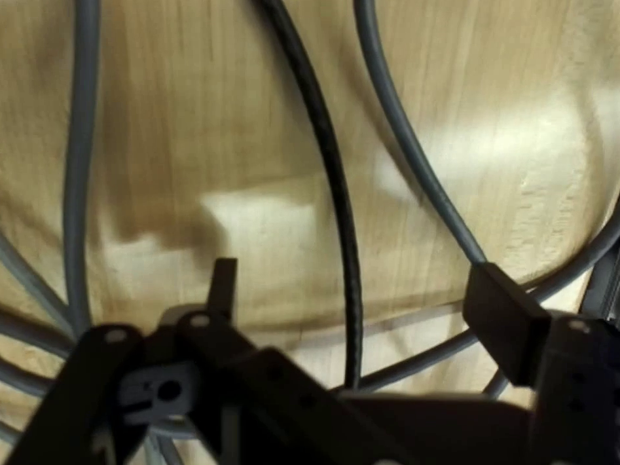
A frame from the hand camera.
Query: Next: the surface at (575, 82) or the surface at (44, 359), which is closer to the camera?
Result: The surface at (44, 359)
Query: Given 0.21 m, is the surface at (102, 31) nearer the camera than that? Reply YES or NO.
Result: YES
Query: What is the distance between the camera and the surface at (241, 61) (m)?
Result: 0.142 m
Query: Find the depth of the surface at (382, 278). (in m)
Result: 0.192 m
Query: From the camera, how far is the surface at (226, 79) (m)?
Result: 0.142 m
